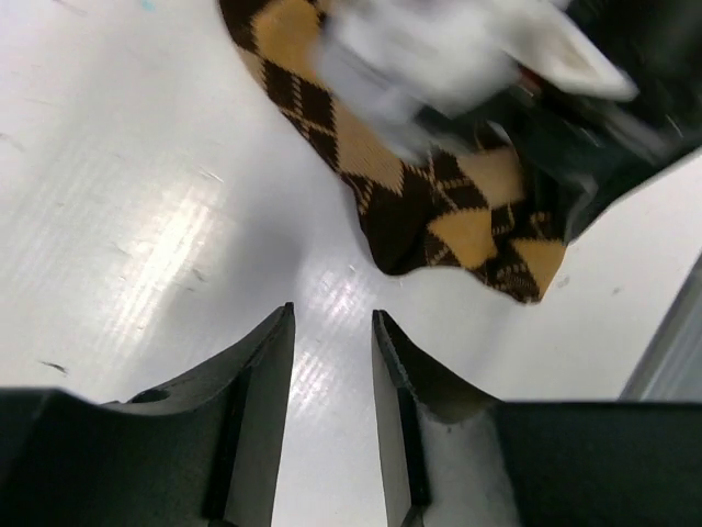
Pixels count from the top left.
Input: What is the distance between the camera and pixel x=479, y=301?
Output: Approx. 25.7 centimeters
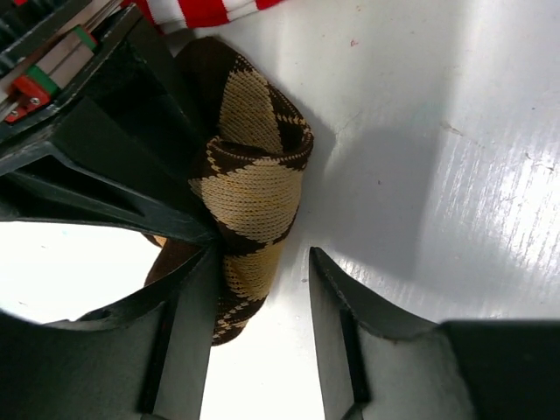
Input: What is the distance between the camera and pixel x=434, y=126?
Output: Approx. 12.8 centimeters
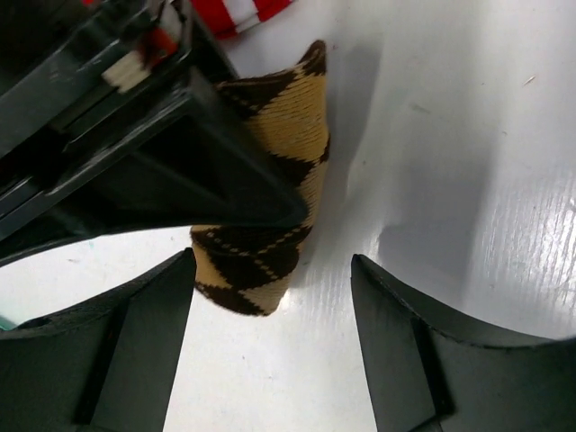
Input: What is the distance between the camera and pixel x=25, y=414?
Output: Approx. 5.8 centimeters
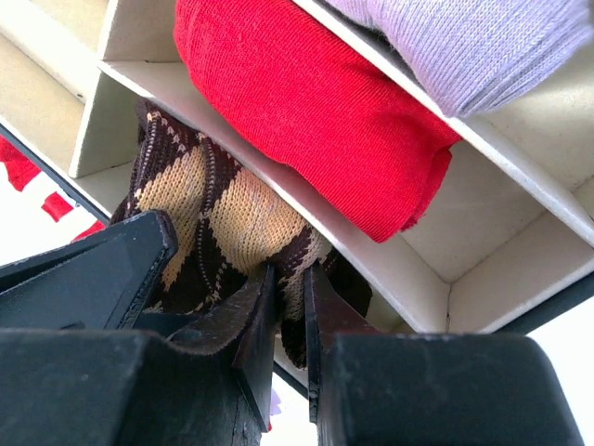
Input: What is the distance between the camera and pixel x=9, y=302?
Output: Approx. 10.1 centimeters
